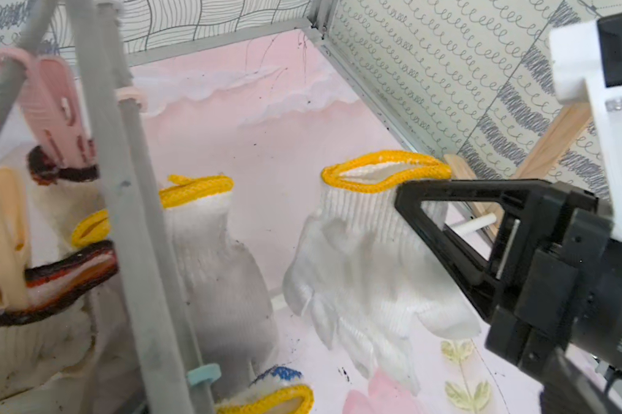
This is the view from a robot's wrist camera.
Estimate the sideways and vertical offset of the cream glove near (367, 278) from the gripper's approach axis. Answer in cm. Go 0.1 centimetres to the right and 10.0 centimetres down.
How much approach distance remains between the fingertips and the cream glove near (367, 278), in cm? 13.8 centimetres along the approach axis.
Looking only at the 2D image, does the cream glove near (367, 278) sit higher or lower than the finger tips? The cream glove near (367, 278) is higher in the 2D image.
